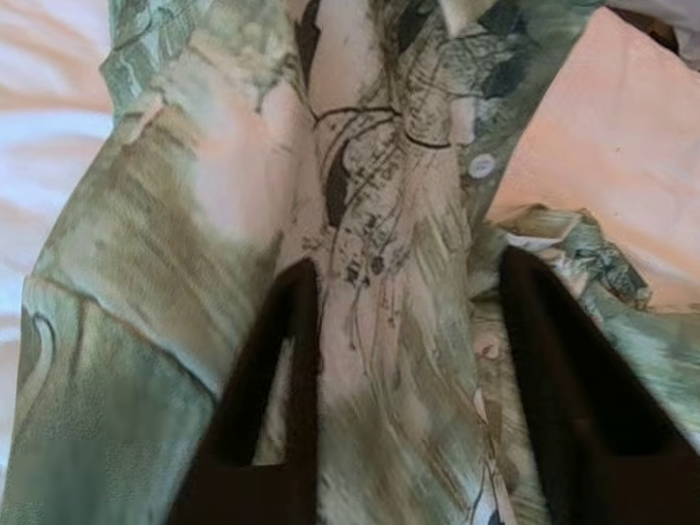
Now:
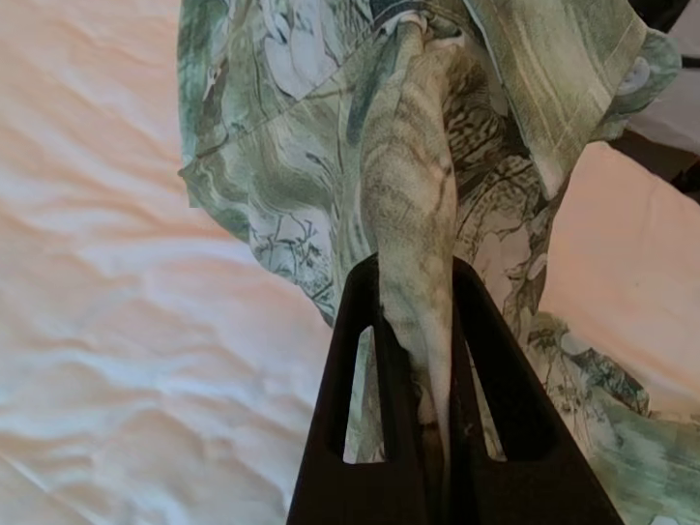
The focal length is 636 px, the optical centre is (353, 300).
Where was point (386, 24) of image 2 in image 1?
out of view
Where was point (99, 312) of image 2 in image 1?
out of view
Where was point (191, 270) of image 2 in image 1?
[57, 154]
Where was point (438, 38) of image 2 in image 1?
out of view
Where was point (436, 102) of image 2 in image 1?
moved
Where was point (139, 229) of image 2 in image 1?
out of view
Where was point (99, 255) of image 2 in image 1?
out of view
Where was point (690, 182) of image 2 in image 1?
hidden
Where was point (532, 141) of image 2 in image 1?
moved
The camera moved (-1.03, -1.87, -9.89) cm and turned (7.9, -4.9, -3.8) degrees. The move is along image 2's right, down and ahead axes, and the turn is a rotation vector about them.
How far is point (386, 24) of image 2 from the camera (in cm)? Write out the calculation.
In image 1: out of view, so can't triangulate
Depth by eye ≈ 11.5 cm
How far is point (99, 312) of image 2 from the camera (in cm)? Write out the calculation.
In image 1: out of view, so can't triangulate
Depth by eye ≈ 45.4 cm
